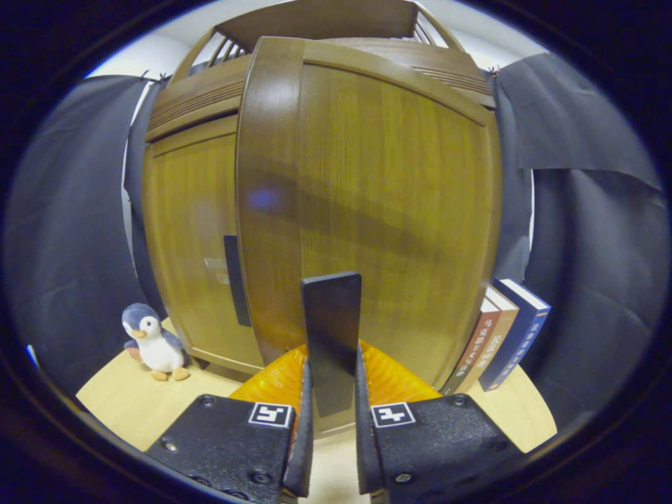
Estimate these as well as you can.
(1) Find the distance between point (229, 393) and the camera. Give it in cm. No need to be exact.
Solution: 37 centimetres
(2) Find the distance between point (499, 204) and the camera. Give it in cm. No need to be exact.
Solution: 22 centimetres
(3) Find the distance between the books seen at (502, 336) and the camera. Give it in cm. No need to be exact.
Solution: 29 centimetres
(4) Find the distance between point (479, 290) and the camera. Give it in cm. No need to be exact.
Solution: 25 centimetres
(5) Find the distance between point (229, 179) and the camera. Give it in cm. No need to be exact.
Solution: 26 centimetres
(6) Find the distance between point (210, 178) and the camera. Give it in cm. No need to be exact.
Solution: 26 centimetres
